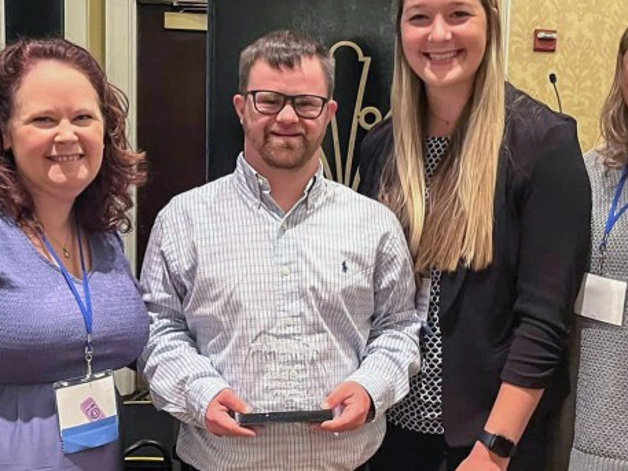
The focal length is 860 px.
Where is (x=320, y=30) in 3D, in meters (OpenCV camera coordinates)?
(0.02, -0.53, 2.27)

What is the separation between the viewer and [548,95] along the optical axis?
4524 mm

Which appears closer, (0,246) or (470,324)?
(0,246)

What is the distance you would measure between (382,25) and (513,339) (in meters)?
1.14

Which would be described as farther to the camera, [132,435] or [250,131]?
[132,435]

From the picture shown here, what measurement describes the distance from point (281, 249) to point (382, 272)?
0.18m

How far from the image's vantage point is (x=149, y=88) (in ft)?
14.1

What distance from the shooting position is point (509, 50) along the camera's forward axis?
445cm

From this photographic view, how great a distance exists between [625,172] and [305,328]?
2.13ft

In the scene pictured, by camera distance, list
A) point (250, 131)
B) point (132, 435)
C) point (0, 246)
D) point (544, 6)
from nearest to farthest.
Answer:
point (0, 246)
point (250, 131)
point (132, 435)
point (544, 6)

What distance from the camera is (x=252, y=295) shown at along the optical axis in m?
1.34

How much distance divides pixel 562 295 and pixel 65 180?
2.63 feet

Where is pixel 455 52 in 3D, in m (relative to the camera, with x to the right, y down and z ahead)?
(0.23, -0.30, 1.46)

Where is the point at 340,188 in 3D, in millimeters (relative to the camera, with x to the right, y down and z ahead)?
(42, -78, 1458)

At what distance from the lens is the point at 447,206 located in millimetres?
1470

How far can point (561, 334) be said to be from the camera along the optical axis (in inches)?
56.2

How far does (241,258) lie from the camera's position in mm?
1356

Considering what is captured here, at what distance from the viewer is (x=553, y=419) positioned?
157 cm

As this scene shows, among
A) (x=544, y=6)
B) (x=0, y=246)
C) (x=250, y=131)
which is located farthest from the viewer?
(x=544, y=6)

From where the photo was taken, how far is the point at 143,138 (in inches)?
171

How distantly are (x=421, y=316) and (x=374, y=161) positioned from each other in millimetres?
338

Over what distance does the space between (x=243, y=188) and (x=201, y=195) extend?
0.25 ft

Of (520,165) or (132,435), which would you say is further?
(132,435)
